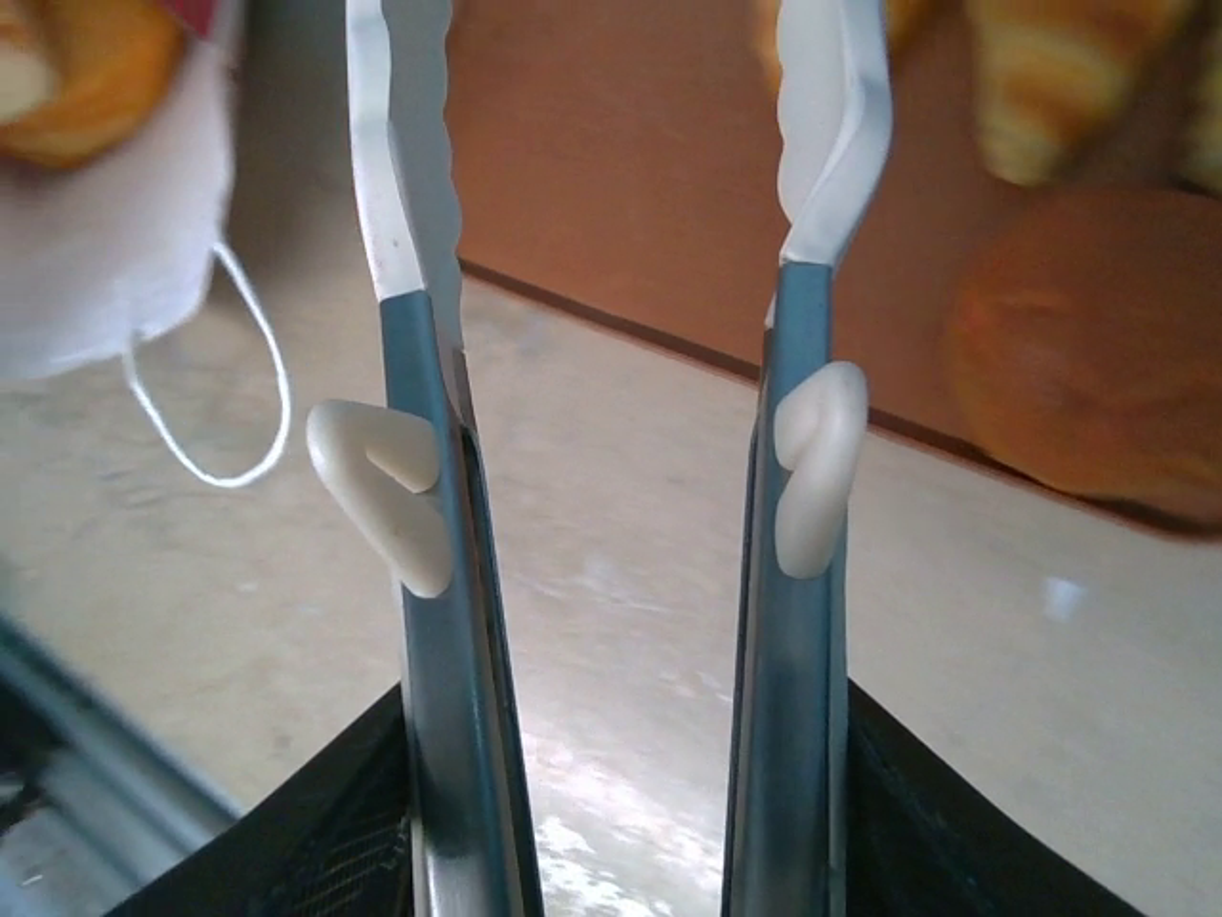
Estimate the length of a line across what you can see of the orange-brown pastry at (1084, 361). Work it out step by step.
Actual size ≈ 9.2 cm
Opposite edges: (1084, 188), (1084, 495)
Apparent size = 495 − 188 = 307 px
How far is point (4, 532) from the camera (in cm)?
44.5
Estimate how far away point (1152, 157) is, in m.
0.24
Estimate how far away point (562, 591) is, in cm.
30.5
